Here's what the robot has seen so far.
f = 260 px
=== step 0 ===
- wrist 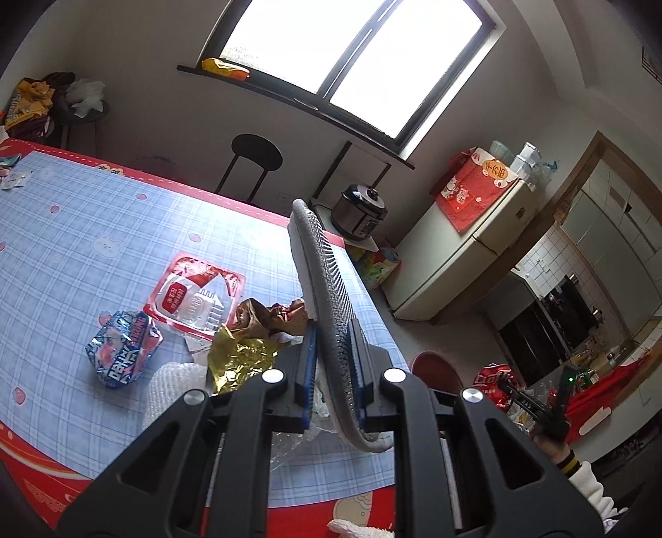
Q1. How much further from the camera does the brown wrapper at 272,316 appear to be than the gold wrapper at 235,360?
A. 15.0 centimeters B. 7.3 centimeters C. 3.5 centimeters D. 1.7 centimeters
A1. B.

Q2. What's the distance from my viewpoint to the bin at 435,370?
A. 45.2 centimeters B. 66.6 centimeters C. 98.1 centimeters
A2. B.

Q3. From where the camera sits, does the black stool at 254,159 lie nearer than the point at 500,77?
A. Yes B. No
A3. A.

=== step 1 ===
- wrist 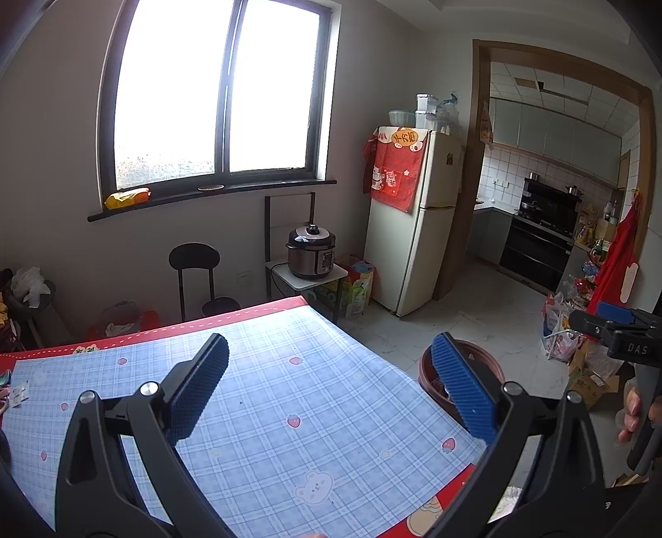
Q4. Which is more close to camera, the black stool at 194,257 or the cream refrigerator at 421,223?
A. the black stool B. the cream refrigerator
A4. A.

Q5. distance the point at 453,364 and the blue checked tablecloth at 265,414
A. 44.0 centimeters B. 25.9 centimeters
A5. A.

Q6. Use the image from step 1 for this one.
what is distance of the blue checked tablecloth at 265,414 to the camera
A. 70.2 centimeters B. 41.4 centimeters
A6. B.

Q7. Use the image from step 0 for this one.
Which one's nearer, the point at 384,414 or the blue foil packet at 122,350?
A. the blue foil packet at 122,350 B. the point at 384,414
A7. B.

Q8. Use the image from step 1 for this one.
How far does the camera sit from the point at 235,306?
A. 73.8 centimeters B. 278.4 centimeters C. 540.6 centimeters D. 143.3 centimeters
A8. D.

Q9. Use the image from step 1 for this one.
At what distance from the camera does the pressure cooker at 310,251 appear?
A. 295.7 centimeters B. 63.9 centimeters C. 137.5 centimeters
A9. C.

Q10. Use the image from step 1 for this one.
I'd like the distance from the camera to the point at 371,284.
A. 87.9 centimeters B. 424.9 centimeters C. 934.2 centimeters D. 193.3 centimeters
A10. D.

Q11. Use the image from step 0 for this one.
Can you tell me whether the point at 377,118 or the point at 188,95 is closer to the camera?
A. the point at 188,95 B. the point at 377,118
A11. A.

